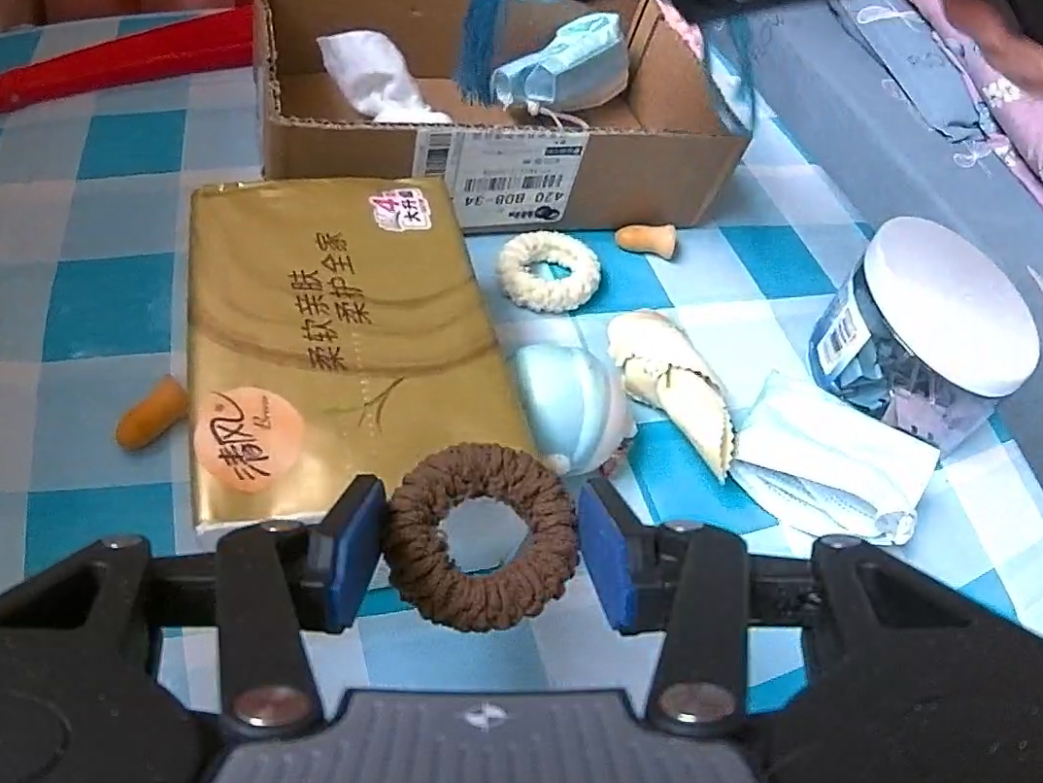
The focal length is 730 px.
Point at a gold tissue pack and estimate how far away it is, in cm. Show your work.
Pixel: (344, 346)
Edge pixels: (188, 359), (492, 329)
Size in pixels = √((492 − 188)² + (359 − 329)²) = 305 px
True size ≈ 9.1 cm
Distance from the camera = focal length × true size ÷ size in pixels = 730 × 9.1 ÷ 305 = 21.8 cm
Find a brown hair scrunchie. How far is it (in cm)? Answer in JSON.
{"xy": [473, 604], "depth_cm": 13.5}
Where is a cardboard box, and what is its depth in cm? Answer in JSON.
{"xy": [651, 157], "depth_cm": 32.1}
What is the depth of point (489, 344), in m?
0.218
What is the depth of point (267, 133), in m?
0.264
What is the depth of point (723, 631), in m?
0.072
